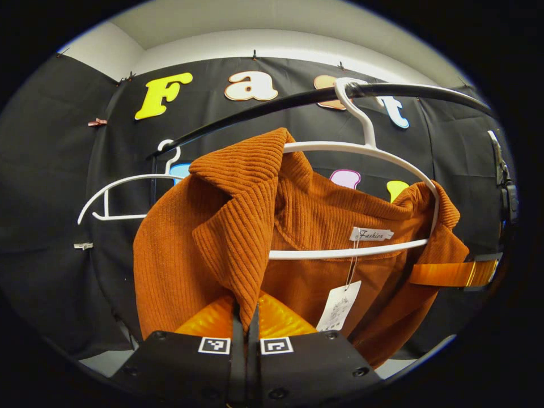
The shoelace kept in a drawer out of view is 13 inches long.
### Find the depth of the black rail @ 252,111. Tell me briefly.
About 209 mm from the camera.

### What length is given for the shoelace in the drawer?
13 inches

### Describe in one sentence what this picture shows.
A wide-angle view from a gripper shows a ribbed orange garment on a white hanger, with a dark rail and a black backdrop decorated with colorful letters.

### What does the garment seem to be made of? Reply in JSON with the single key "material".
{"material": "corduroy fabric"}

### Say how far the black rail @ 252,111 is from the orange jacket @ 303,226. Tell me briefly.
Roughly 177 mm.

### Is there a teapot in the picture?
No, there is no teapot in view.

